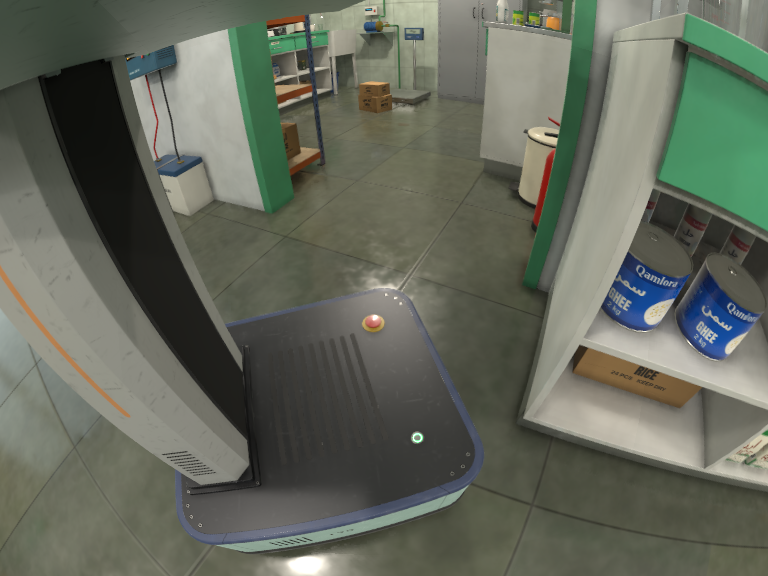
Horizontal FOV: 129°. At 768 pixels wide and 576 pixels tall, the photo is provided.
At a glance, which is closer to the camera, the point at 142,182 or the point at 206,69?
the point at 142,182

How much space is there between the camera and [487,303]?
1102 mm

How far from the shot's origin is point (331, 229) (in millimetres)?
1461

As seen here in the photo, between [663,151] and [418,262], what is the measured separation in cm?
102.3

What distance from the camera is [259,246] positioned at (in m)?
1.396

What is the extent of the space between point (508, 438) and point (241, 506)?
2.068ft

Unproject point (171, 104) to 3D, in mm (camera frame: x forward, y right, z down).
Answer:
(1439, -1180, -1019)

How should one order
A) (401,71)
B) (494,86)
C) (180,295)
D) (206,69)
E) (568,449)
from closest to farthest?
(180,295), (568,449), (206,69), (494,86), (401,71)

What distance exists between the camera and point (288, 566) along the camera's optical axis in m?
0.543

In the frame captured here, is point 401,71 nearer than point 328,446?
No

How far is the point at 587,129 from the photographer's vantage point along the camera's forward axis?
0.730 metres

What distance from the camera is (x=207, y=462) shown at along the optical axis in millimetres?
387

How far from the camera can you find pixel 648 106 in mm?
286

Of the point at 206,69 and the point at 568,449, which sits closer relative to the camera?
the point at 568,449

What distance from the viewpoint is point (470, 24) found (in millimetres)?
2715

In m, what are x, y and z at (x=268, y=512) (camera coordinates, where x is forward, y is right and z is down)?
(0.431, -0.181, 0.352)

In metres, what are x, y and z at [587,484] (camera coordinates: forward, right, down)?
(0.634, 0.500, 0.483)

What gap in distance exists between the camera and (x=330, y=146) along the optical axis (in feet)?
7.482

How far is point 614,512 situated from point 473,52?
3.864 meters

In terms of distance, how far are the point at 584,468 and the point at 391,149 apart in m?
2.099

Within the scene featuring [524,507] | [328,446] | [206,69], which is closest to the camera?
[328,446]

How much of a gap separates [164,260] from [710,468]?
119.5 centimetres

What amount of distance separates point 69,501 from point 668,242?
5.303 feet
